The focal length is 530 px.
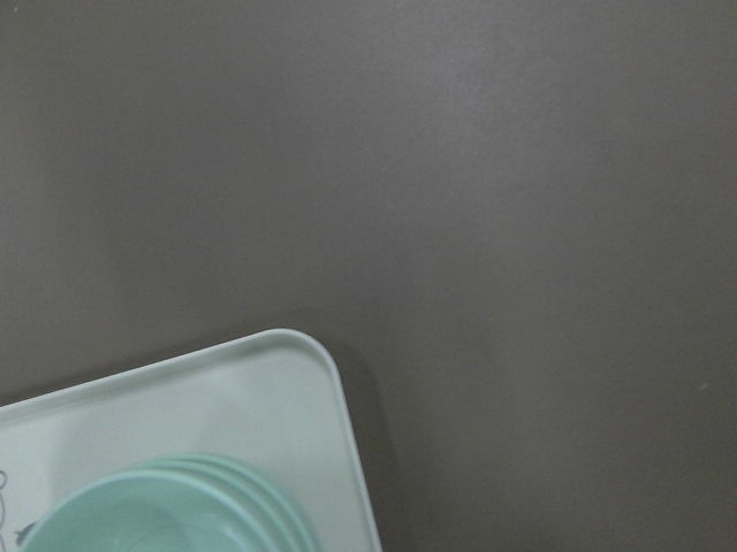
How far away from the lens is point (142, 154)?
32.6 centimetres

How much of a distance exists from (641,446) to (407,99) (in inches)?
8.79

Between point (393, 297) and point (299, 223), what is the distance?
0.07 metres

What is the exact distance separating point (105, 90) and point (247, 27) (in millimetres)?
99

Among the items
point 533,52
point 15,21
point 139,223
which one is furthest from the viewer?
point 15,21

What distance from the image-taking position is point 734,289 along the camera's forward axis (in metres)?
0.27

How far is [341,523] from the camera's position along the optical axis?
28.0cm

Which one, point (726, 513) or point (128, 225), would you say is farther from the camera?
point (128, 225)

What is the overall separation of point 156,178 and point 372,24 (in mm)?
159

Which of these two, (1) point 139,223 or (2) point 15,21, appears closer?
(1) point 139,223

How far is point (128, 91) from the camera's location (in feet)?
1.09

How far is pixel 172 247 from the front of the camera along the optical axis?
31.6 cm

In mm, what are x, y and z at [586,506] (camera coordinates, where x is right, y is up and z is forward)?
(110, -118, 268)

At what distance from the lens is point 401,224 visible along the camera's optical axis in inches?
11.72

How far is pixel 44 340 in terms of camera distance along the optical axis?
32.1 cm

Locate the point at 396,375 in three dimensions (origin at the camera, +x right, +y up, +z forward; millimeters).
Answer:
(15, -55, 288)

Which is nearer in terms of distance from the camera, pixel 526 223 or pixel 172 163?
pixel 526 223

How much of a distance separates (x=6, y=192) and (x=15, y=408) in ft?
0.45

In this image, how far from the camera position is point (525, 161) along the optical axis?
0.955 ft

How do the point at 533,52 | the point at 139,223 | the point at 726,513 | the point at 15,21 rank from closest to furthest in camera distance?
the point at 726,513 < the point at 533,52 < the point at 139,223 < the point at 15,21

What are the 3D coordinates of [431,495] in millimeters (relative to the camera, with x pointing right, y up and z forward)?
(33, -116, 279)

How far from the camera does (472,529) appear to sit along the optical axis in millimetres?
274

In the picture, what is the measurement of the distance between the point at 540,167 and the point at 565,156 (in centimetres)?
1.4
